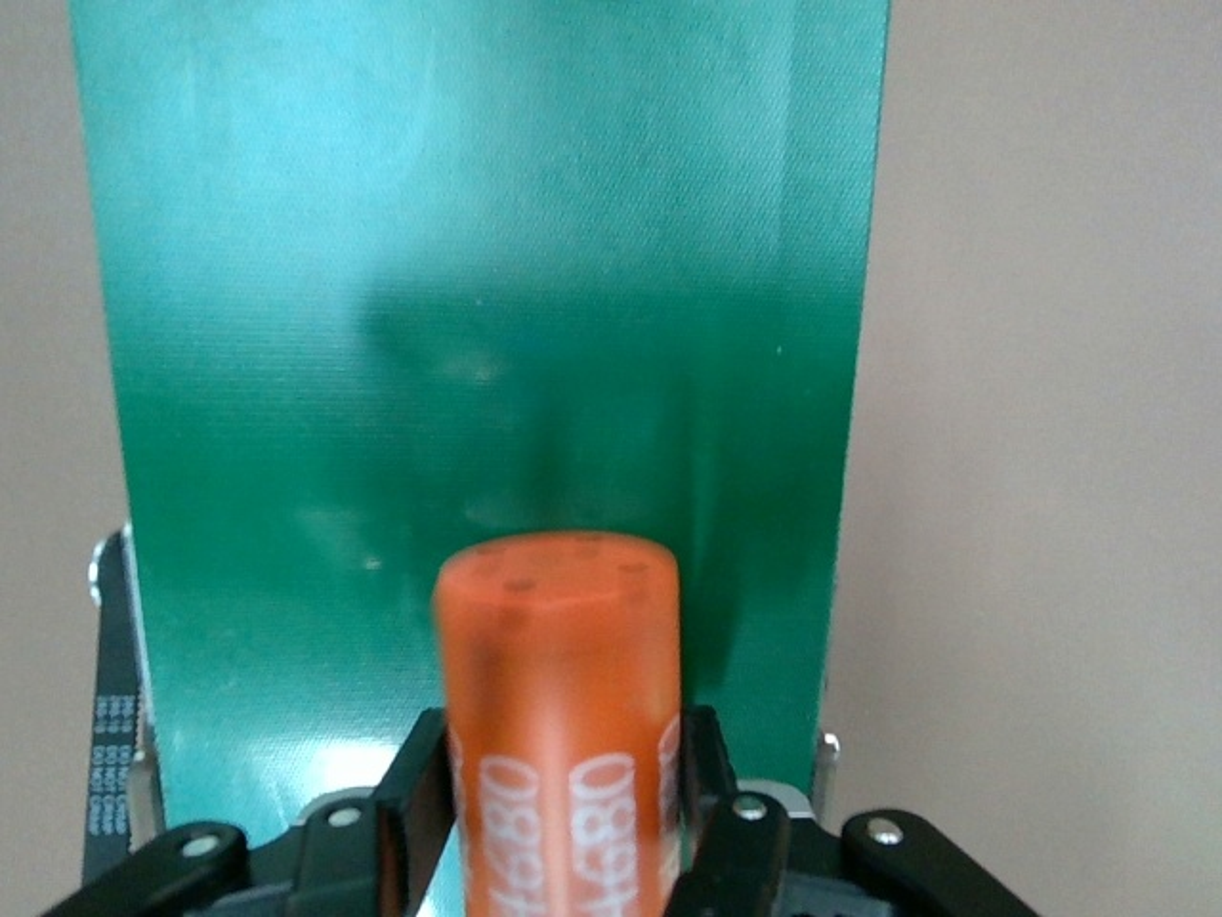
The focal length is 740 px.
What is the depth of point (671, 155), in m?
0.141
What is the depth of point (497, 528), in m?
0.155
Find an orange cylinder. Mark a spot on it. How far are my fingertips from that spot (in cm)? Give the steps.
Where the fingertips would meet: pixel (570, 746), depth ≈ 16.4 cm
Orange cylinder: pixel (560, 726), depth ≈ 12.7 cm
Ahead = object depth - fingertip depth = 12.7 - 16.4 = -3.7 cm
Right of the fingertips ≈ 0.1 cm
Down from the fingertips ≈ -1.7 cm
Distance = √(ahead² + right² + down²) = √((-3.7)² + 0.1² + (-1.7)²) = 4.1 cm
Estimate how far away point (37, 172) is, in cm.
19.8
